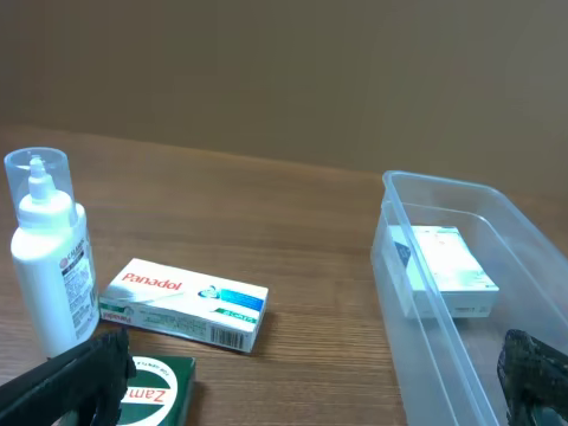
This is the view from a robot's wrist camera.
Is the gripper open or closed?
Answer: The gripper is open, with its two fingers wide apart.
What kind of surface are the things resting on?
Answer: They are resting on a brown wood-grain tabletop.
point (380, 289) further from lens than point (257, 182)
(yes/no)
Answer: no
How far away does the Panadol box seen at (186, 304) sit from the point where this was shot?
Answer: 11.6 in
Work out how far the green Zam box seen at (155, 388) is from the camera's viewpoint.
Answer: 9.3 in
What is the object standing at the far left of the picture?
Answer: It is a white bottle with a nozzle top and a clear cap.
